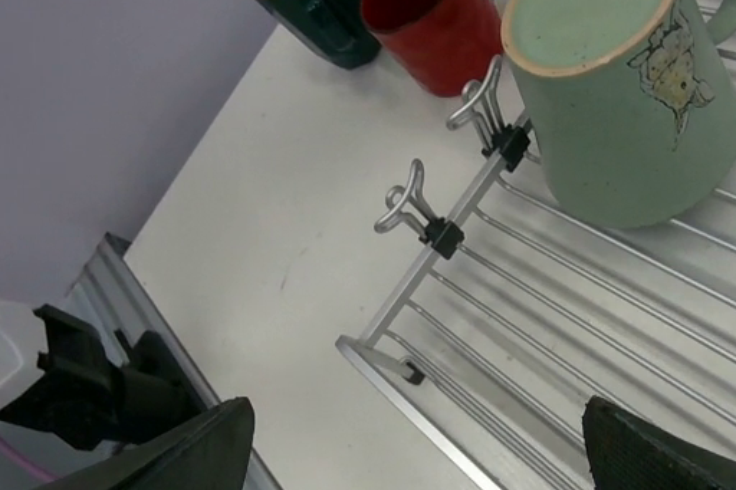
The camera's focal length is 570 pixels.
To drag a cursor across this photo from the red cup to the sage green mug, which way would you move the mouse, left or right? right
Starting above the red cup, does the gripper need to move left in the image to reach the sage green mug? no
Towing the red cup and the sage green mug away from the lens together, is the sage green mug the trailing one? yes
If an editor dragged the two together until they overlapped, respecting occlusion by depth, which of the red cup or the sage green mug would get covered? the red cup
